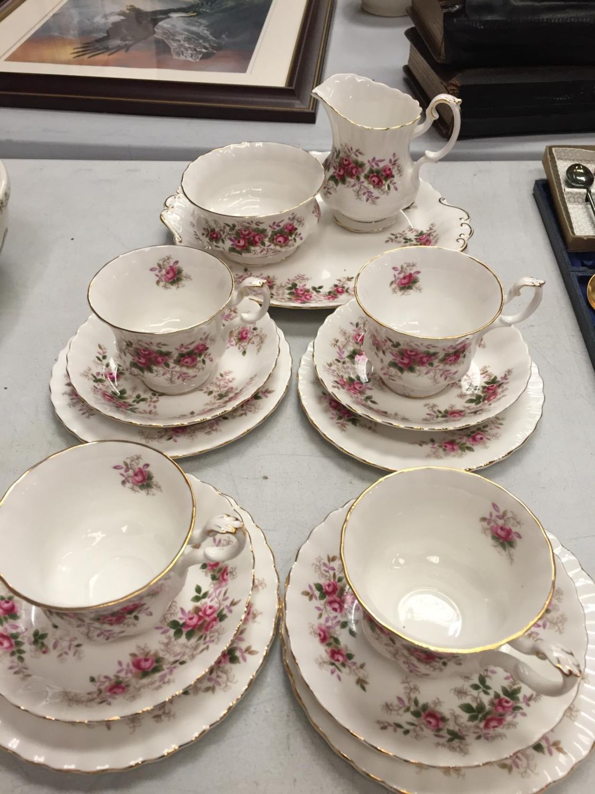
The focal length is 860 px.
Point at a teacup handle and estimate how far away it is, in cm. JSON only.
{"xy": [531, 673], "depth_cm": 31.4}
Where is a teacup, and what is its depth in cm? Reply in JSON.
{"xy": [455, 573], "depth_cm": 37.5}
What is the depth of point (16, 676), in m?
0.346
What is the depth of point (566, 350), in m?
0.481
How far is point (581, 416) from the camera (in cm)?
44.9
